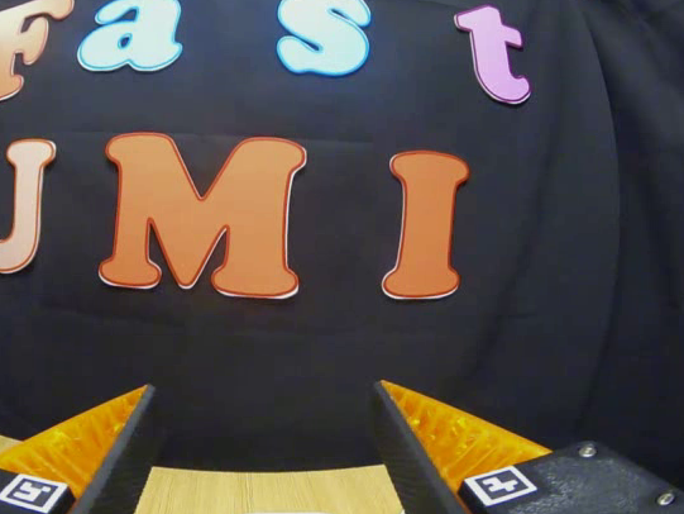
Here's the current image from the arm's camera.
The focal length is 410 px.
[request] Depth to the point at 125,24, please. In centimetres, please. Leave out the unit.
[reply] 63.2
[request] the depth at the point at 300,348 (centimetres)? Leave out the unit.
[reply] 73.2
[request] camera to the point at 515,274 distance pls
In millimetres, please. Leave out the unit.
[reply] 813
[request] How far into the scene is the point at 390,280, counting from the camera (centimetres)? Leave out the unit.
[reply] 75.7
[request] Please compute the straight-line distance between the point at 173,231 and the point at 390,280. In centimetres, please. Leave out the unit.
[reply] 40.0
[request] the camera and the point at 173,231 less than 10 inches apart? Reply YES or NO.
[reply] NO
